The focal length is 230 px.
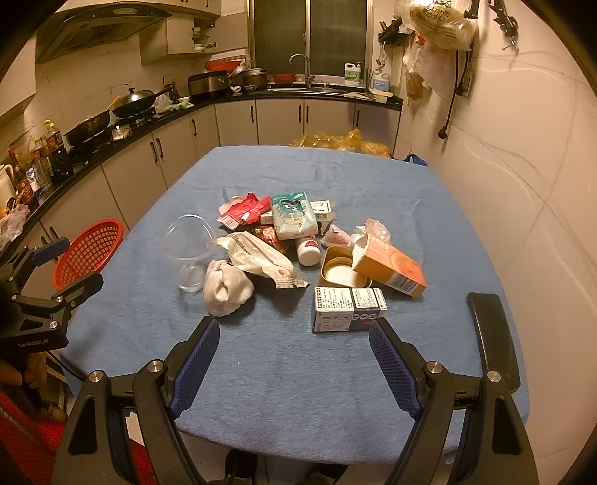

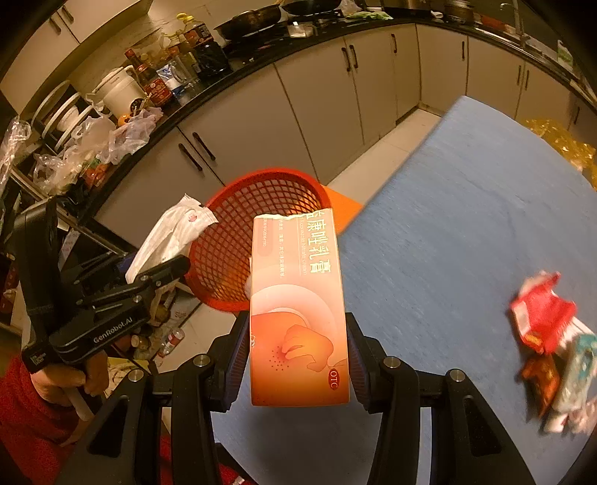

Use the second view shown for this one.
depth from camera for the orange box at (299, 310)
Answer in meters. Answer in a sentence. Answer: I'd estimate 0.099 metres.
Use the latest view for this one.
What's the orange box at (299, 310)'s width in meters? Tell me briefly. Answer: About 0.043 metres.
